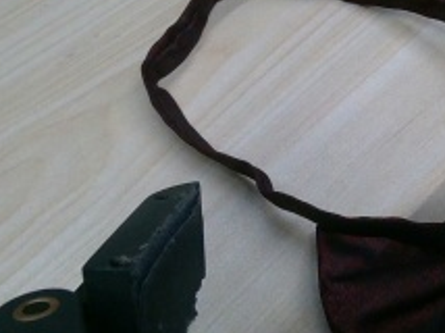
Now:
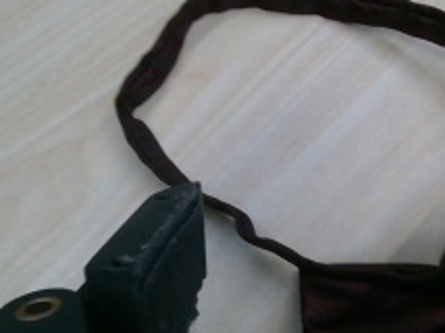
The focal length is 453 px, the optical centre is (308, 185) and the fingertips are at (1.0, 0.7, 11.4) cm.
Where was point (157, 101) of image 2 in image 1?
[181, 73]
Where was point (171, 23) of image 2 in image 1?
out of view
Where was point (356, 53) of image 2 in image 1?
[373, 33]
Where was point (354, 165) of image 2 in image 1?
[370, 136]
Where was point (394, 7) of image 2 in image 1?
out of view
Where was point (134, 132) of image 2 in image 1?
[158, 99]
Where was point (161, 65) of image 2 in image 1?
[185, 39]
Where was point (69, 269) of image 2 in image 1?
[92, 225]
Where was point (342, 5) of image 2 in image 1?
out of view
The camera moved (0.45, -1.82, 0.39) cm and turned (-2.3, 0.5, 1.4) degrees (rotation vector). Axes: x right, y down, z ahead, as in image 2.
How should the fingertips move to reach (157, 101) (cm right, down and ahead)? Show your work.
In image 1: (181, 73)
Lens distortion: small
Corrected for the turn = (181, 73) rotated by (2.3, -0.5, -1.4) degrees = (172, 56)
Shift in y = 56 − 101 = -45 px
Pixels from centre = 56 − 185 = -129 px
Depth = (focal length × move down − pixels from centre × move ahead) ÷ shift = (453 × (-1.82) − (-129) × 0.39) ÷ (-45) = (-824.46 − (-50.31)) ÷ (-45) = -774.15 ÷ (-45) = 17.2 cm
Right of the camera = (x − centre x) × depth ÷ focal length = (157 − 308) × 17.2 ÷ 453 = -5.7 cm
Down from the camera = (y − centre y) × depth ÷ focal length = (101 − 185) × 17.2 ÷ 453 = -3.2 cm
From the fingertips = (right, down, depth) − fingertips = (-5.7, -3.2, 17.2) − (1.0, 0.7, 11.4) = (-6.7, -3.9, 5.8) cm
Between the fingers? no
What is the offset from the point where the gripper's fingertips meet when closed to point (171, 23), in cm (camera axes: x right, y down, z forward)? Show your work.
In image 1: out of view, so can't triangulate
Estimated depth ≈ 17.3 cm
Right of the camera = (x − centre x) × depth ÷ focal length = (171 − 308) × 17.3 ÷ 453 = -5.2 cm
Down from the camera = (y − centre y) × depth ÷ focal length = (23 − 185) × 17.3 ÷ 453 = -6.2 cm
From the fingertips = (right, down, depth) − fingertips = (-5.2, -6.2, 17.3) − (1.0, 0.7, 11.4) = (-6.2, -6.9, 5.9) cm
Between the fingers? no
